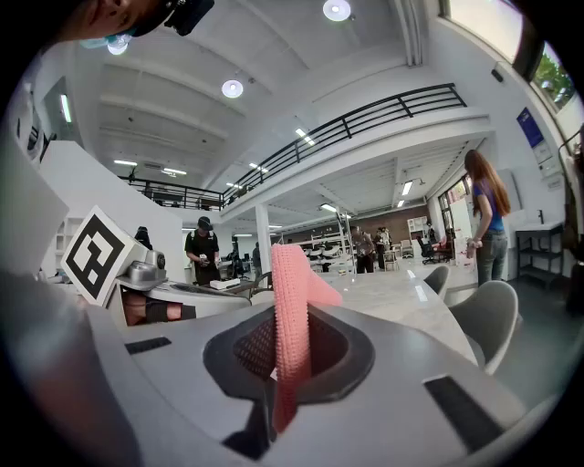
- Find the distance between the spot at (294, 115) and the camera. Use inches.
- 113.1 inches
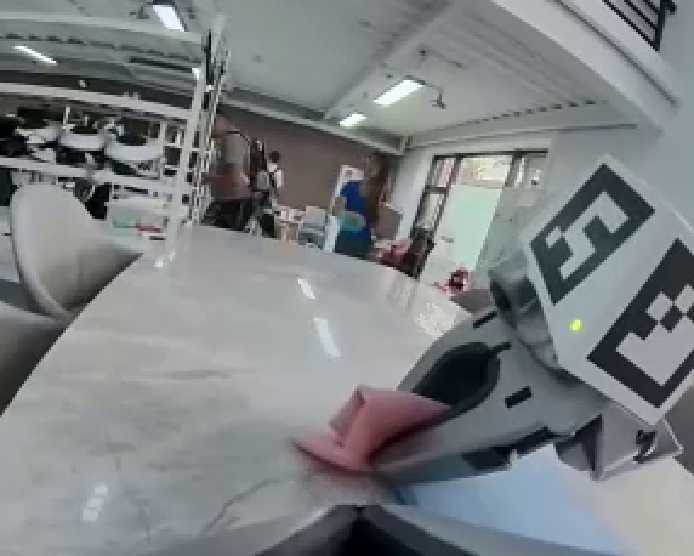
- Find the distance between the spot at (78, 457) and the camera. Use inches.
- 6.2 inches
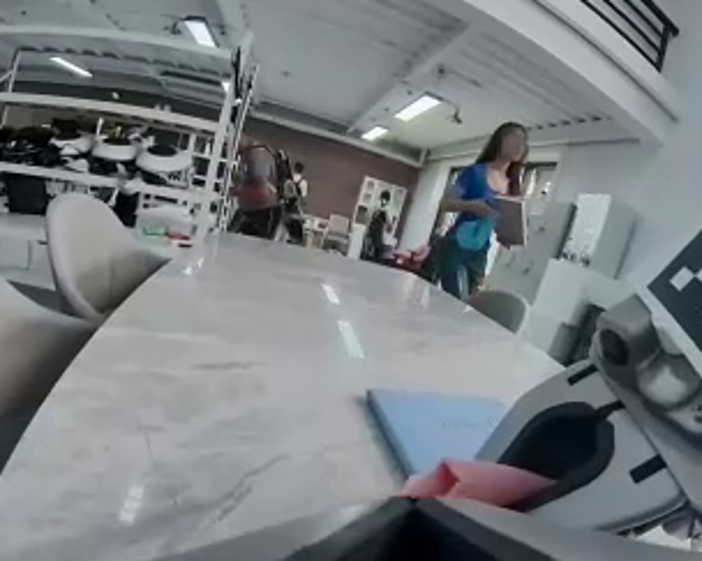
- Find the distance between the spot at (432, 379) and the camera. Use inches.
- 14.9 inches
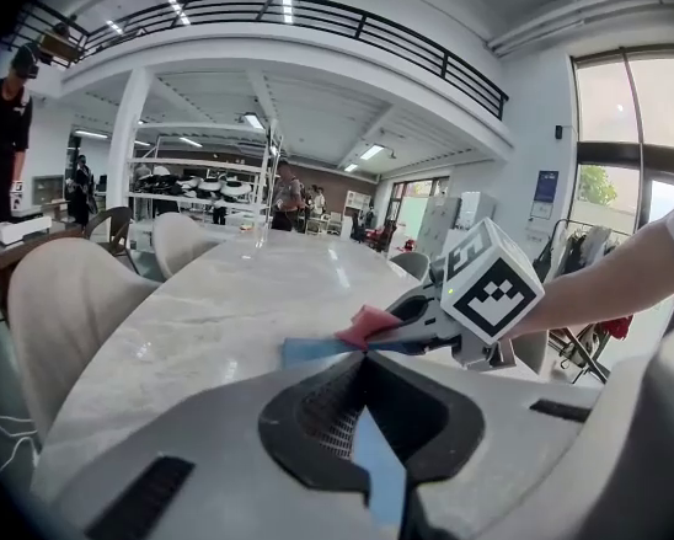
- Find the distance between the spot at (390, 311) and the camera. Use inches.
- 9.5 inches
